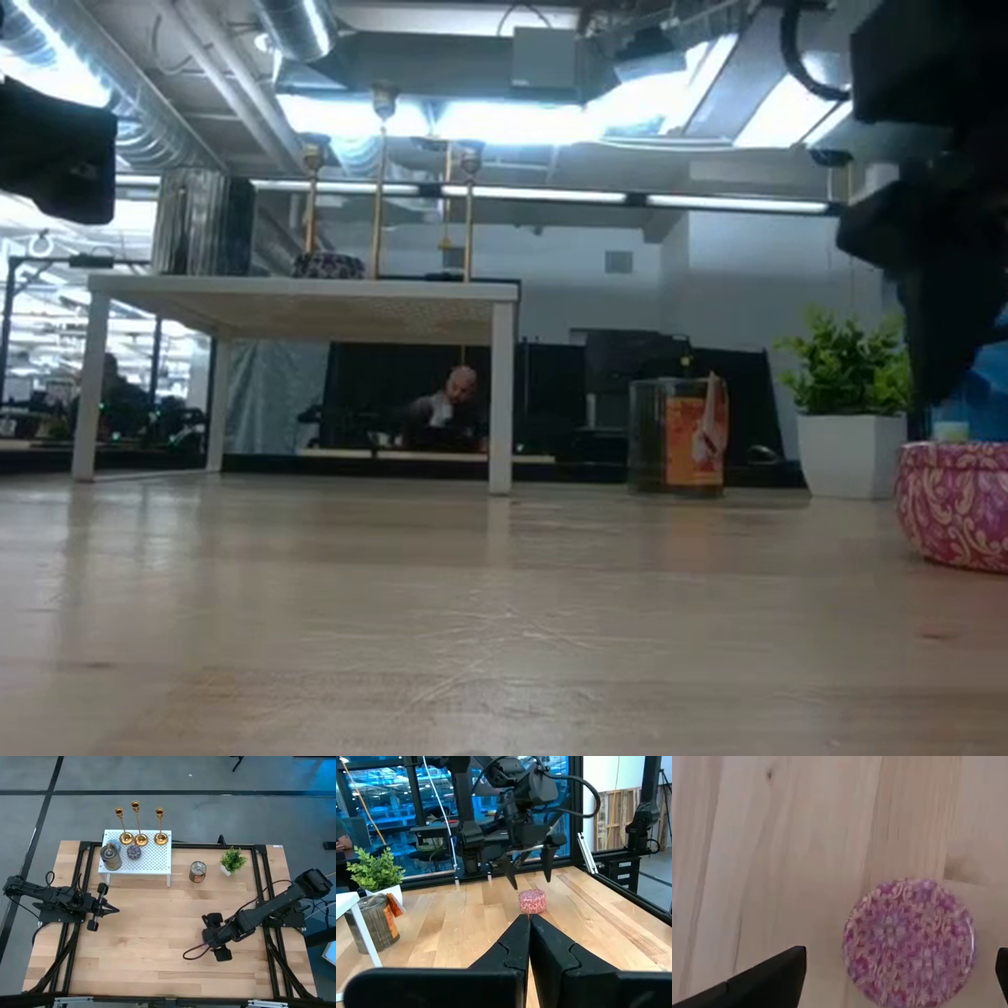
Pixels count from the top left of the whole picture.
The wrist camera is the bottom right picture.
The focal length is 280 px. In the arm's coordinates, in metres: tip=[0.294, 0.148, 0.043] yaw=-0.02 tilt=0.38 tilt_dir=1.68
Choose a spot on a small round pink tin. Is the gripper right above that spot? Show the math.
Small round pink tin: at (910, 944)
Where the gripper would land: (903, 955)
Error right in the image ≈ 0.004 m
Error up in the image ≈ 0.005 m
Image right, in the arm's axes = (cos(yaw), sin(yaw)) = (cos(-0.02), sin(-0.02)) = (1.000, -0.020)
Image up, in the arm's axes = (-sin(yaw), cos(yaw)) = (0.020, 1.000)
Move = error right × image right + error up × image up = 0.004 × (1.000, -0.020) + 0.005 × (0.020, 1.000) = (0.004, 0.005) m
Goal = tip + move = (0.294, 0.148) + (0.004, 0.005) = (0.298, 0.153) m
Distance to move = √(0.004² + 0.005²) = 0.006 m
Lined up (within 0.02 m)? 0.006 < 0.02, so yes
